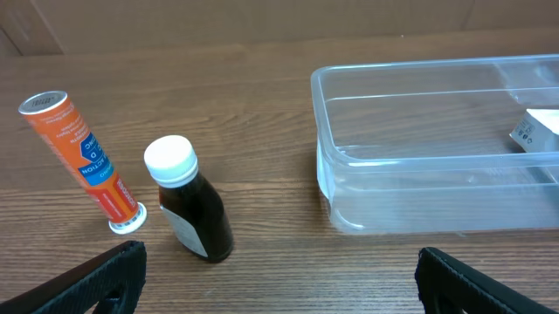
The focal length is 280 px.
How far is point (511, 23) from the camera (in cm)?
54.0
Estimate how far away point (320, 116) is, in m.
0.22
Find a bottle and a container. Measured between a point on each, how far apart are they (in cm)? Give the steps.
Bottle: at (190, 201), depth ≈ 18.9 cm
Container: at (425, 170), depth ≈ 18.4 cm
Gap across the image ≈ 15.6 cm
Depth gap = 18.9 - 18.4 = 0.5 cm
Total distance = sqrt(gap across the image^2 + depth gap^2) = sqrt(15.6^2 + 0.5^2) = 15.6 cm
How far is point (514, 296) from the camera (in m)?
0.06
